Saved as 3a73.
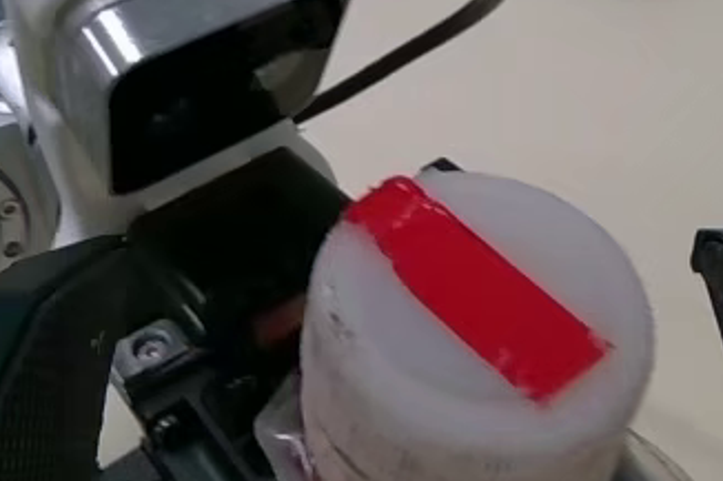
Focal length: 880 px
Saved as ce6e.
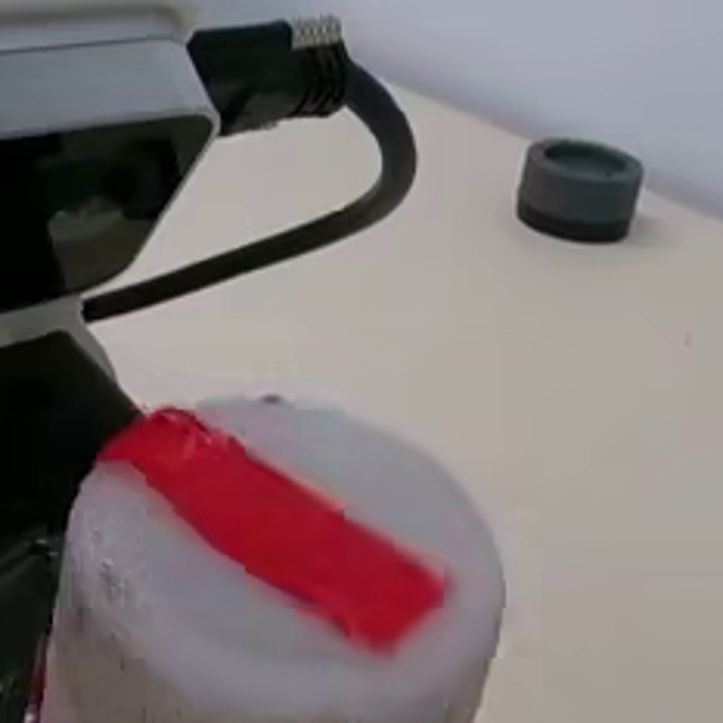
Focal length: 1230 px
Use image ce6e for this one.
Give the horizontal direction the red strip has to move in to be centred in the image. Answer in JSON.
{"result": "right"}

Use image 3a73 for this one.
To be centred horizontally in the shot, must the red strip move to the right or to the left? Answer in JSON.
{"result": "left"}

